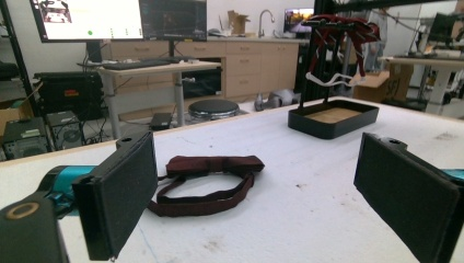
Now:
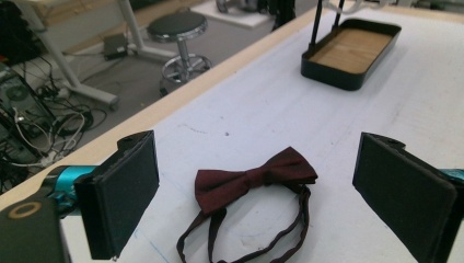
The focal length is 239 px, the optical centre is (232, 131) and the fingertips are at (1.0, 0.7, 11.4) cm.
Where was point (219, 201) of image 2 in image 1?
[181, 167]
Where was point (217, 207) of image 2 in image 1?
[178, 170]
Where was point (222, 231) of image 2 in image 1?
[176, 190]
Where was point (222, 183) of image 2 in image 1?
[188, 160]
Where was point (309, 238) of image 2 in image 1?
[242, 206]
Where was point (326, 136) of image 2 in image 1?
[289, 158]
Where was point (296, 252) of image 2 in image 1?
[227, 210]
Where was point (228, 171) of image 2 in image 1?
[197, 158]
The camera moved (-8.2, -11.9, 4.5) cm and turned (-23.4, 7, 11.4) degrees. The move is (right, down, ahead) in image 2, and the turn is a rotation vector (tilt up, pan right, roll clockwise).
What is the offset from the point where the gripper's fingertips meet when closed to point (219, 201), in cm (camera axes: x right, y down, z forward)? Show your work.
Same point in image 1: (181, 167)
Lens distortion: small
With the camera's turn undone = (181, 167) rotated by (23.4, -7, -11.4) degrees = (147, 81)
Disparity in y = 81 - 201 = -120 px
Pixels from centre = 81 - 131 = -50 px
Depth = (focal length * move down - pixels from centre * move ahead) / disparity = (239 * (-11.9) - (-50) * 4.5) / (-120) = (-2844.1 - (-225)) / (-120) = -2619.1 / (-120) = 21.8 cm
Right of the camera = (x - centre x) * depth / focal length = (219 - 232) * 21.8 / 239 = -1.2 cm
Down from the camera = (y - centre y) * depth / focal length = (201 - 131) * 21.8 / 239 = 6.4 cm
Offset = (right, down, depth) - fingertips = (-1.2, 6.4, 21.8) - (1.0, 0.7, 11.4) = (-2.2, 5.7, 10.4) cm
Would closing now pinch that exact spot? no
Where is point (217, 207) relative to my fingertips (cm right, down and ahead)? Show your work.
Same point in image 1: (178, 170)
Lens distortion: small
With the camera's turn undone = (178, 170) rotated by (23.4, -7, -11.4) degrees = (145, 85)
Disparity in y = 85 - 207 = -122 px
Pixels from centre = 85 - 131 = -46 px
Depth = (focal length * move down - pixels from centre * move ahead) / disparity = (239 * (-11.9) - (-46) * 4.5) / (-122) = (-2844.1 - (-207)) / (-122) = -2637.1 / (-122) = 21.6 cm
Right of the camera = (x - centre x) * depth / focal length = (217 - 232) * 21.6 / 239 = -1.4 cm
Down from the camera = (y - centre y) * depth / focal length = (207 - 131) * 21.6 / 239 = 6.9 cm
Offset = (right, down, depth) - fingertips = (-1.4, 6.9, 21.6) - (1.0, 0.7, 11.4) = (-2.4, 6.2, 10.2) cm
Would closing now pinch that exact spot? no
